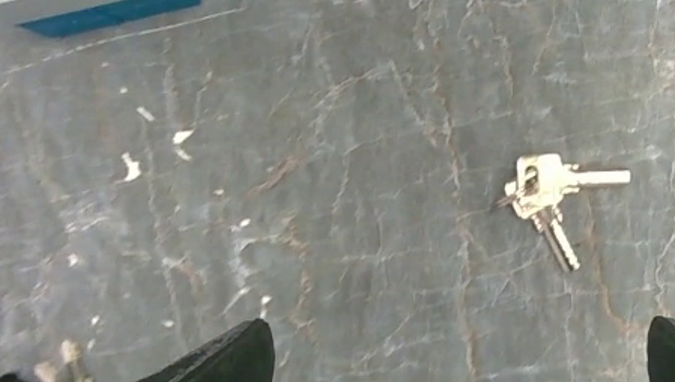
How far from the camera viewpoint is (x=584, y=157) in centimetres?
22.8

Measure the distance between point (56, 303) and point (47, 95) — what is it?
85 millimetres

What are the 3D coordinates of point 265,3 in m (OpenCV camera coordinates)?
(-0.026, -0.071, 0.266)

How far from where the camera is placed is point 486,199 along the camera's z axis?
23.9 cm

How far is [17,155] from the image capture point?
29.8cm

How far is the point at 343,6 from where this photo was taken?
0.841ft

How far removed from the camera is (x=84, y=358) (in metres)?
0.290

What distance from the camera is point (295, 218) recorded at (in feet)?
0.860

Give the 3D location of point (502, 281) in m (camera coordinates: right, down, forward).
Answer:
(0.062, 0.034, 0.237)

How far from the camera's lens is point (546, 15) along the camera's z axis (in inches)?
9.18

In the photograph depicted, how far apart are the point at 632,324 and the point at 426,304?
78 millimetres

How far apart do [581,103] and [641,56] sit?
0.027 metres

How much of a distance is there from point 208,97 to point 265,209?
0.049 metres

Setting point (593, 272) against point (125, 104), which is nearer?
point (593, 272)

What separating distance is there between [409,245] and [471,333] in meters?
0.041

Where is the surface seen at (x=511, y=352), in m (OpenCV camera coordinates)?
(0.066, 0.061, 0.236)

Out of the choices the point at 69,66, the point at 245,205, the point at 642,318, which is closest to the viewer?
the point at 642,318

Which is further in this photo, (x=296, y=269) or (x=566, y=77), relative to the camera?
(x=296, y=269)

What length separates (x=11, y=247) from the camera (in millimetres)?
300

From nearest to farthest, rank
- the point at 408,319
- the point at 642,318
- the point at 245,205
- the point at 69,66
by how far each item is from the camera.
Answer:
the point at 642,318, the point at 408,319, the point at 245,205, the point at 69,66

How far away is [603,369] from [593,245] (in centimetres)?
4.7

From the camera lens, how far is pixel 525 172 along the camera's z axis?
0.760ft

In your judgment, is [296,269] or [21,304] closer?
[296,269]
